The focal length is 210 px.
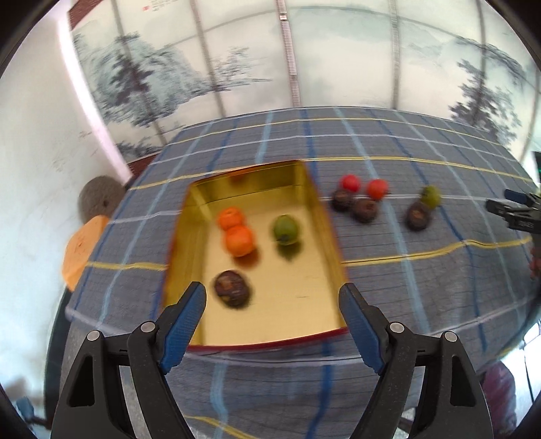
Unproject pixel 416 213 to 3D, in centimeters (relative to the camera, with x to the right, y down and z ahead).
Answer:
(19.3, -2.0, 22.7)

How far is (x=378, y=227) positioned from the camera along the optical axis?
0.823ft

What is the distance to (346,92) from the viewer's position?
77.4cm

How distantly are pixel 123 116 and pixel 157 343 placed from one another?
1.663 metres

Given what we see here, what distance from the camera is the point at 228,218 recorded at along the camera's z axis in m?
0.263

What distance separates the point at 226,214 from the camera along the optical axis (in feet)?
0.873

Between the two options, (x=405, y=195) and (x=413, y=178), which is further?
(x=413, y=178)

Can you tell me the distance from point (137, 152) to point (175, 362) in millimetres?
1748

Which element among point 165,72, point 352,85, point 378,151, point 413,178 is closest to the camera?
point 413,178

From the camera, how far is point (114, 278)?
26.1 cm

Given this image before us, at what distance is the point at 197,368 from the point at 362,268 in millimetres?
213

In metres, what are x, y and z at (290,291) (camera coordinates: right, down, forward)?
(0.020, 0.069, 0.217)

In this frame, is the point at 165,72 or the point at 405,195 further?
the point at 165,72

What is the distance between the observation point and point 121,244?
309 millimetres

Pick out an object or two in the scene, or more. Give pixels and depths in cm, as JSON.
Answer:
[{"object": "yellow-green fruit", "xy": [430, 196], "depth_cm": 23.6}]

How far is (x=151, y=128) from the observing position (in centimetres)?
116.3

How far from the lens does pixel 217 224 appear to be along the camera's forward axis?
300 millimetres

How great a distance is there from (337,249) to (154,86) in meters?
1.414
